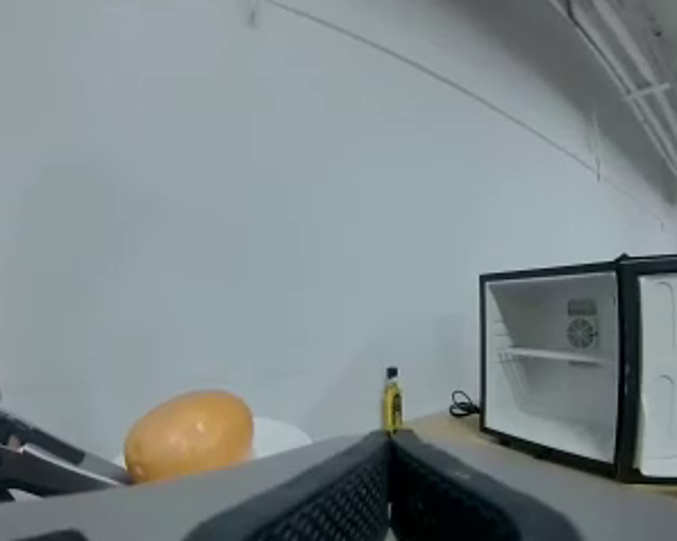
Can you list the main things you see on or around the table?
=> Rounded orange object, white plate-like item, yellow bottle, black cable, open mini fridge
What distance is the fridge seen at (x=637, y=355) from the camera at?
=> about 18.4 inches
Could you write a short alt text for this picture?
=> A robot gripper faces a table with a rounded orange object, a small yellow bottle and an open mini fridge against a pale wall.
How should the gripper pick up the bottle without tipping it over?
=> Grip its sides gently, keep it upright
